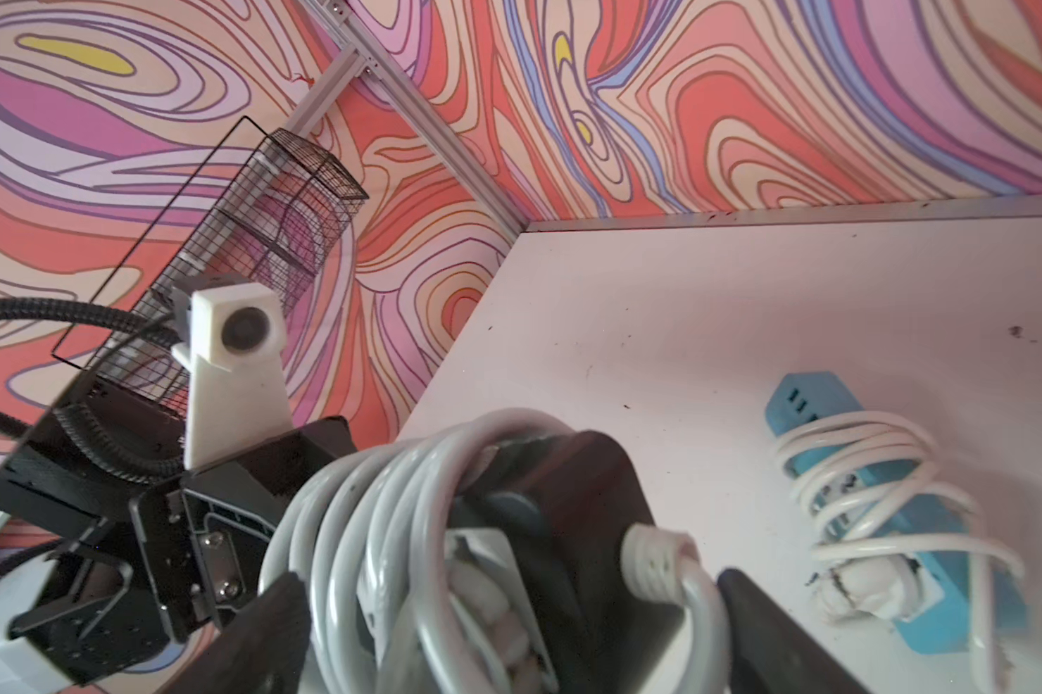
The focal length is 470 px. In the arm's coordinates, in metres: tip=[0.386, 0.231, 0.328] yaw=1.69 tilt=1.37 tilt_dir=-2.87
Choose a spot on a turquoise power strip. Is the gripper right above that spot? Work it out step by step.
Turquoise power strip: pixel (813, 394)
Where the gripper would land: (519, 603)
Offset right in the image ~ 0.081 m
Offset up in the image ~ 0.181 m
Image right, in the arm's axes = (cos(yaw), sin(yaw)) = (cos(1.69), sin(1.69)) = (-0.119, 0.993)
Image up, in the arm's axes = (-sin(yaw), cos(yaw)) = (-0.993, -0.119)
Move = offset right * image right + offset up * image up = 0.081 * (-0.119, 0.993) + 0.181 * (-0.993, -0.119) = (-0.189, 0.059) m
Target = tip + move = (0.386, 0.231) + (-0.189, 0.059) = (0.197, 0.290) m
Length of the move = sqrt((-0.189)**2 + 0.059**2) = 0.198 m
Lined up (within 0.02 m)? 0.198 >= 0.02, so no
